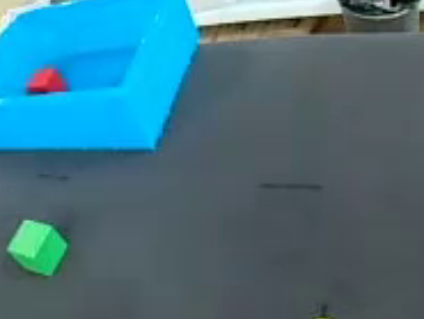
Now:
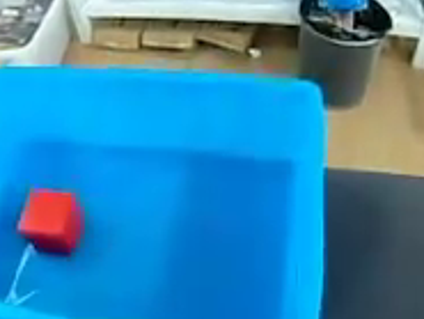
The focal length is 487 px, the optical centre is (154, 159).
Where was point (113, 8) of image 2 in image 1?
hidden
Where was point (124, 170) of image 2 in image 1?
[99, 63]
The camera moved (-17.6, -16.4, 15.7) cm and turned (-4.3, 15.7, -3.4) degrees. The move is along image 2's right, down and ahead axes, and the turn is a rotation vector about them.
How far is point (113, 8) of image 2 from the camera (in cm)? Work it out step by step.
In image 1: hidden, so can't triangulate
Depth: about 148.1 cm
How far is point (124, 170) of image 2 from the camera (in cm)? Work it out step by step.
In image 1: (99, 63)
Lens distortion: small
Corrected for the turn = (99, 63) rotated by (4.3, -15.7, 3.4) degrees = (-39, 8)
Parallax in x = -39 - 124 = -163 px
Pixels from centre = -39 - 154 = -193 px
Depth = (focal length * move right - pixels from centre * move ahead) / parallax = (487 * (-17.6) - (-193) * 15.7) / (-163) = (-8571.2 - (-3030.1)) / (-163) = -5541.1 / (-163) = 34.0 cm
